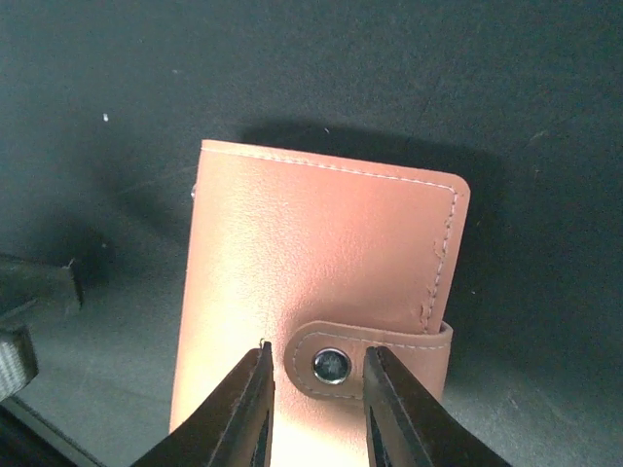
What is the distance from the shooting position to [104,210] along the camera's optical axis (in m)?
0.15

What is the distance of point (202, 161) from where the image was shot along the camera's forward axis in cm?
11.3

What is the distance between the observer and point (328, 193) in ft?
0.33

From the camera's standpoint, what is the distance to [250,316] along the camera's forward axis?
10.7 cm

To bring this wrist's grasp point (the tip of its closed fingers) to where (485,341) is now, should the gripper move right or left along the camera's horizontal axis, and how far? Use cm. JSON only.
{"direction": "right", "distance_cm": 4.9}

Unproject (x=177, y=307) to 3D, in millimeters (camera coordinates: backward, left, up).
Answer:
(-143, 49, -28)

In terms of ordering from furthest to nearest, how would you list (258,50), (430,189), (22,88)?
(22,88) → (258,50) → (430,189)

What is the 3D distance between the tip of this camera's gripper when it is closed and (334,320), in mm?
12

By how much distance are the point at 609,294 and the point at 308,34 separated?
0.11 metres

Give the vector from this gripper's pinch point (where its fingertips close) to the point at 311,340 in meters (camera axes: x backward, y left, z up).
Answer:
(-0.002, 0.002, 0.006)

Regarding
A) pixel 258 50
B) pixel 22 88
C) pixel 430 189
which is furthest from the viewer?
pixel 22 88

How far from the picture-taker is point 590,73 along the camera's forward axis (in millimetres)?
96

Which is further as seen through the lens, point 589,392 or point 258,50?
point 258,50

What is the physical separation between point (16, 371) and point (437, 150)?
4.94 inches

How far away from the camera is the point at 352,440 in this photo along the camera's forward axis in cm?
10.0

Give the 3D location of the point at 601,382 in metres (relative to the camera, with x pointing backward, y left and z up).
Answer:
(-0.101, -0.079, -0.040)

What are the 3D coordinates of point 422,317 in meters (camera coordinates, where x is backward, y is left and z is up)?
(-0.096, -0.029, -0.021)

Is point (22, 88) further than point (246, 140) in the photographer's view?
Yes

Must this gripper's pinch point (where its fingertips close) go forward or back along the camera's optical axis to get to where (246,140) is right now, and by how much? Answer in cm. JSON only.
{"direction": "forward", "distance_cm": 3.3}

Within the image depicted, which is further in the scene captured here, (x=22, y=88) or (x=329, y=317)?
(x=22, y=88)

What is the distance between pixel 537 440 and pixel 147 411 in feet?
0.46

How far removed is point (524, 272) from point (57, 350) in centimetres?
18.5

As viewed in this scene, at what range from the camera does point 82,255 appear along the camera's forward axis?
6.15 inches

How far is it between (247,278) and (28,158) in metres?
0.12

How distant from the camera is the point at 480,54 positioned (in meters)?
0.10

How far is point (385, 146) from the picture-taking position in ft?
0.37

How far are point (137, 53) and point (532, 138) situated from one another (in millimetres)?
135
